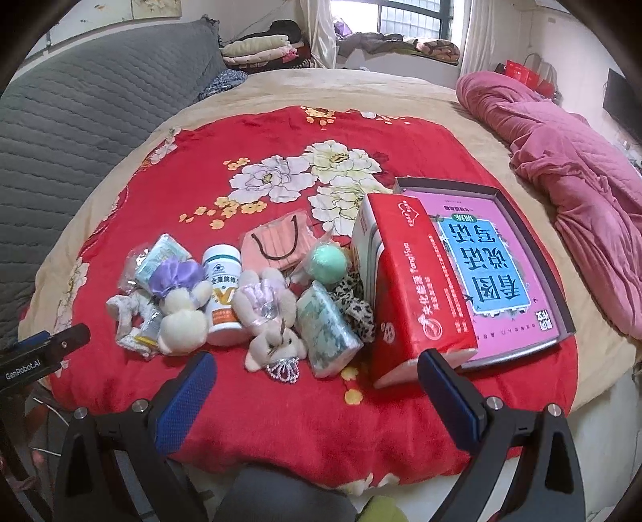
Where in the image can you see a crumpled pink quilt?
(573, 161)

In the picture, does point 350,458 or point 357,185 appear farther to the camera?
point 357,185

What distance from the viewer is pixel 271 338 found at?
208 millimetres

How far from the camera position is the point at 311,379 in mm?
210

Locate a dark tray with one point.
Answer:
(533, 257)

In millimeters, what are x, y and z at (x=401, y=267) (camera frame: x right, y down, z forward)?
(67, -10, 191)

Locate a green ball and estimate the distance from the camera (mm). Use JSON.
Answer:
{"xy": [330, 263], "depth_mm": 237}

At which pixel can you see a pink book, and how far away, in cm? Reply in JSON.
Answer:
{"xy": [485, 261], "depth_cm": 29.4}

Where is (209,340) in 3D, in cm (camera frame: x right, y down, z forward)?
(-10.9, 6.0, 22.3)

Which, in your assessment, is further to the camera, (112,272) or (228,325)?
(112,272)

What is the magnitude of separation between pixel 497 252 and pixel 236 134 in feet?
2.05

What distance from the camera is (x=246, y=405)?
0.19m

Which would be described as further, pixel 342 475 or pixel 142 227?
pixel 142 227

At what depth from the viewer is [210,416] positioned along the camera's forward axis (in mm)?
184

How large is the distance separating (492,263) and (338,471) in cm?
32.7

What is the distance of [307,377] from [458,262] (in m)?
0.24

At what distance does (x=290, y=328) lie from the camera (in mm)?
242

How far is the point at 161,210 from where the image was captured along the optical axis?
37.3 cm

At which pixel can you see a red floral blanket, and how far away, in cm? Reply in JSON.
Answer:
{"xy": [281, 137], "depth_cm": 50.0}

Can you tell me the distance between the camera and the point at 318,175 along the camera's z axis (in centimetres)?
41.2

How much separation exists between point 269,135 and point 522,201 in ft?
2.05

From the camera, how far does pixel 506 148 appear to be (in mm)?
583

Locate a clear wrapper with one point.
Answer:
(281, 245)
